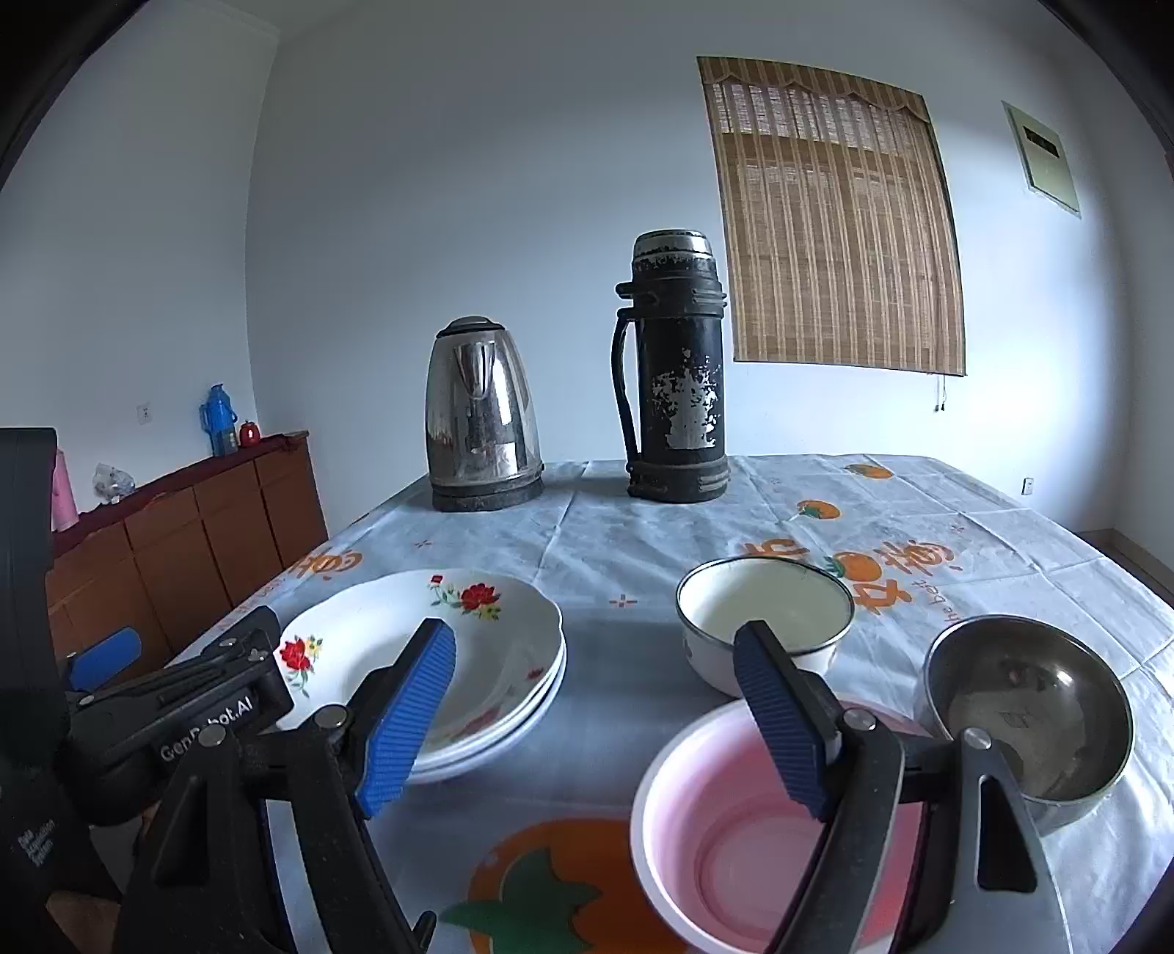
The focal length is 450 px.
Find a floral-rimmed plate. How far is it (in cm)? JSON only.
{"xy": [507, 627], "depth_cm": 26.6}
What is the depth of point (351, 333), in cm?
186.5
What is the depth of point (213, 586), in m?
1.423
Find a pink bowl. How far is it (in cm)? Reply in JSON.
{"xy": [723, 846], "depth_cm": 14.0}
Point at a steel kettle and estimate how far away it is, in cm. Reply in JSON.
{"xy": [478, 409], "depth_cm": 54.7}
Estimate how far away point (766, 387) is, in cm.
172.8
